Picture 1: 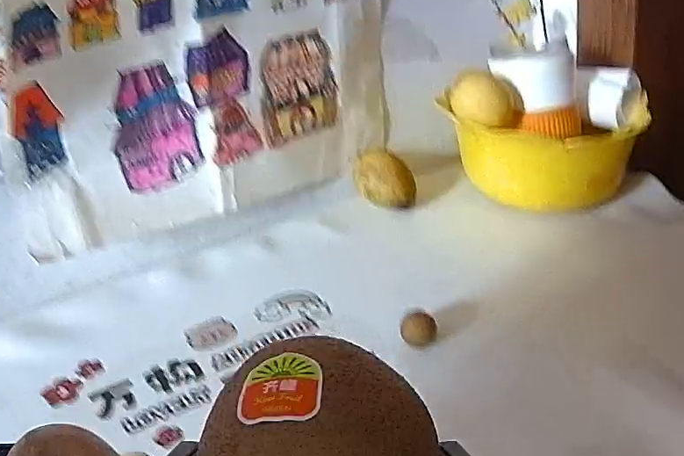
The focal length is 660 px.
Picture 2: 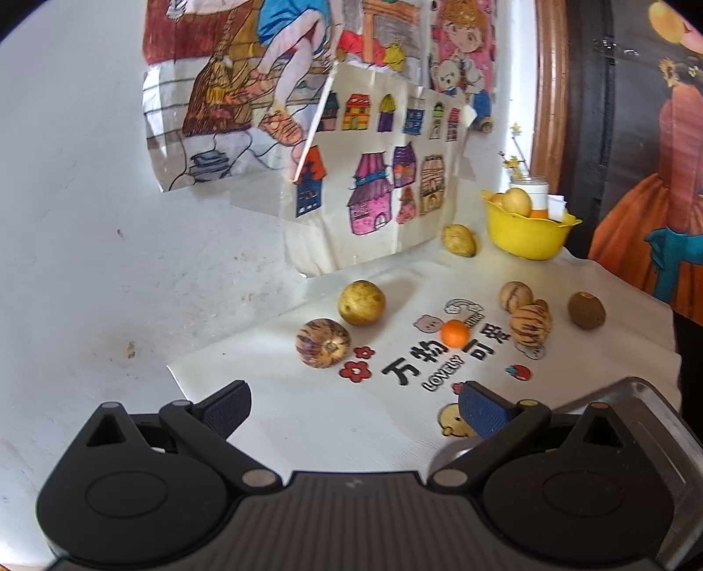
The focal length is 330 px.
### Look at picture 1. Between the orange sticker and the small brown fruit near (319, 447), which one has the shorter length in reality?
the orange sticker

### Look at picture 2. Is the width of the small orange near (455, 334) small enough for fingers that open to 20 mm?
no

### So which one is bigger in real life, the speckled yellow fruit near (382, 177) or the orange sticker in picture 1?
the speckled yellow fruit

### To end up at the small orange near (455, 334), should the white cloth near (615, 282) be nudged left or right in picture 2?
left

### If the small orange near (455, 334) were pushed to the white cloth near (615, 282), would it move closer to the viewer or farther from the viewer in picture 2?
farther

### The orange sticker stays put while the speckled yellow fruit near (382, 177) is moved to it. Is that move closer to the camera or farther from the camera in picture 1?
closer

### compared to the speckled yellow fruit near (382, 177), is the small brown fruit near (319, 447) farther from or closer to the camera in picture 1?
closer

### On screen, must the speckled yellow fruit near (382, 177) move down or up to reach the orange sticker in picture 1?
down

